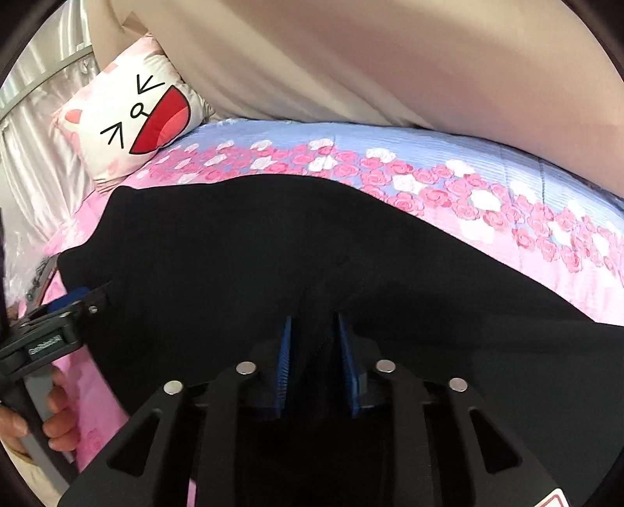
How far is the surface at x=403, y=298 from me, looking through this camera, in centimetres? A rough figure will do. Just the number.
13

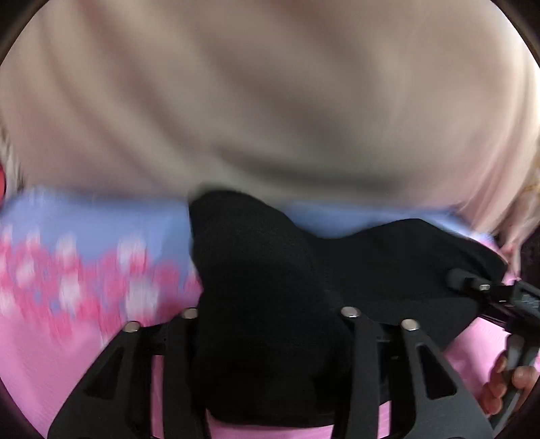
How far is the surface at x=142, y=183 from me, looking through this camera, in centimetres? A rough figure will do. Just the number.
21

